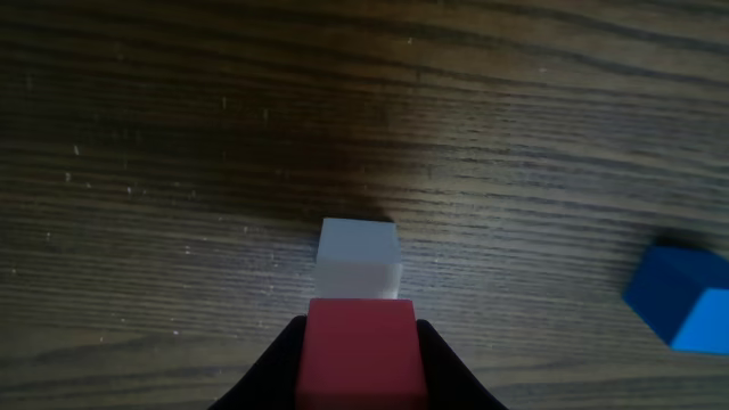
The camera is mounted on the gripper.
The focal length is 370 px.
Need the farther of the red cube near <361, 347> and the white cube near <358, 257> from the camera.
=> The white cube, by depth.
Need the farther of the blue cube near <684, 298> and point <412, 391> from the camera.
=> The blue cube near <684, 298>, by depth.
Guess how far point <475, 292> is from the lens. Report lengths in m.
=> Somewhere near 0.146 meters.
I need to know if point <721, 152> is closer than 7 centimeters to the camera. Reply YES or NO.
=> NO
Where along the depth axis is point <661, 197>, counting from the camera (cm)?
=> It's roughly 12.9 centimeters from the lens.
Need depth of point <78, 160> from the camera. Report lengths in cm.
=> It's about 12.4 centimeters away.
